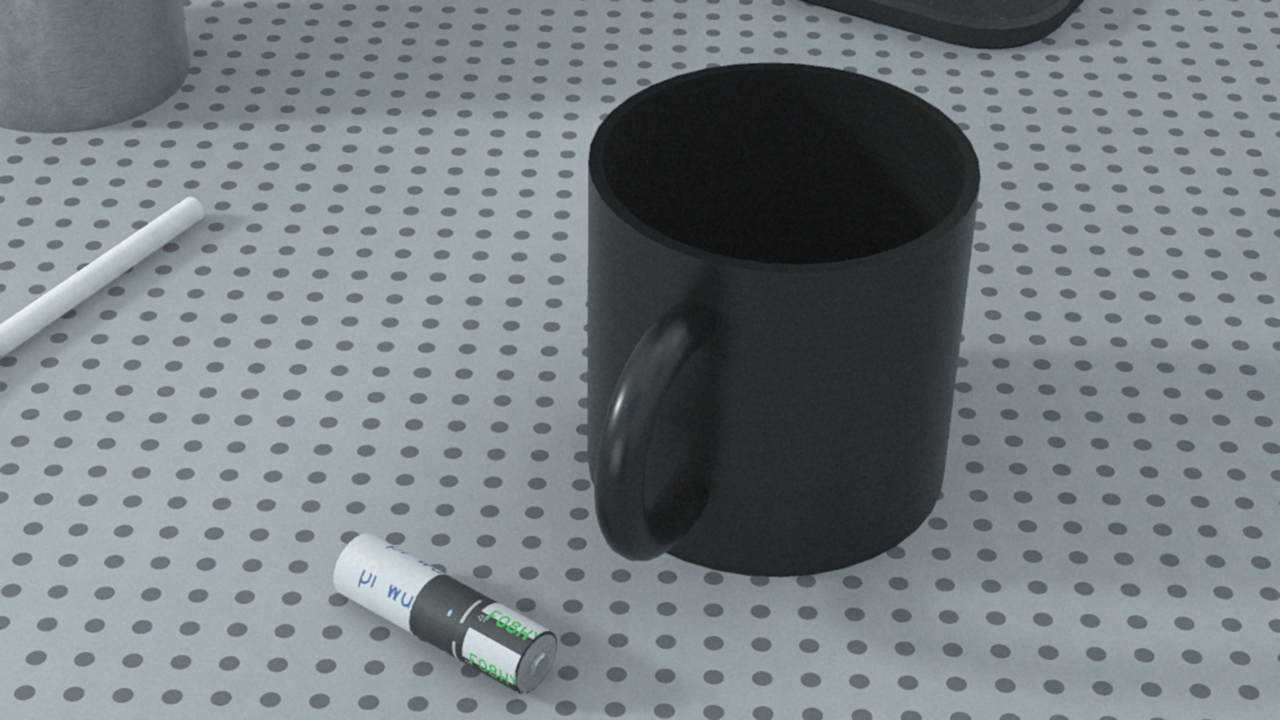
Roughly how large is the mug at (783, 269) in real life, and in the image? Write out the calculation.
True size ≈ 11.5 cm
Endpoints: (782, 576), (784, 63)
Apparent size = √((784 − 782)² + (576 − 63)²) = 513 px
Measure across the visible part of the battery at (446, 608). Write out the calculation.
True size ≈ 1.4 cm
Endpoints: (428, 642), (461, 583)
Apparent size = √((461 − 428)² + (642 − 583)²) = 68 px
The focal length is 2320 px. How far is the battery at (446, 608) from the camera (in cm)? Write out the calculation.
Depth = focal length × true size ÷ apparent size = 2320 × 1.4 ÷ 68 = 47.8 cm
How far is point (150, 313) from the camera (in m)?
0.58
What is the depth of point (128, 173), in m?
0.63
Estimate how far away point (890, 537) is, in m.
0.51
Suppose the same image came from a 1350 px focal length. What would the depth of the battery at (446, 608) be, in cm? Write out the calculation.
Depth = focal length × true size ÷ apparent size = 1350 × 1.4 ÷ 68 = 27.8 cm
